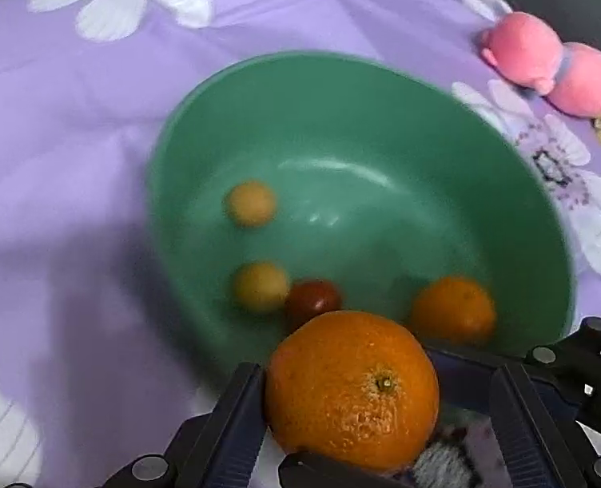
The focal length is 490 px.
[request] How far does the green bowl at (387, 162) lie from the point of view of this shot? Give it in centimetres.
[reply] approx. 30.8 centimetres
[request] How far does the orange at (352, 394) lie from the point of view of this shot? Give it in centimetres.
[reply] approx. 10.3 centimetres
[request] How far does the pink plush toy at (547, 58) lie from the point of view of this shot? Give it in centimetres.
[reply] approx. 46.9 centimetres
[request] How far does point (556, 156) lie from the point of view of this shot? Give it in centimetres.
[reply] approx. 44.3 centimetres
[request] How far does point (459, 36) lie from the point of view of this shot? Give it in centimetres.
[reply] approx. 53.5 centimetres
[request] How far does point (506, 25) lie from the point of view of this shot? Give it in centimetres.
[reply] approx. 48.1 centimetres
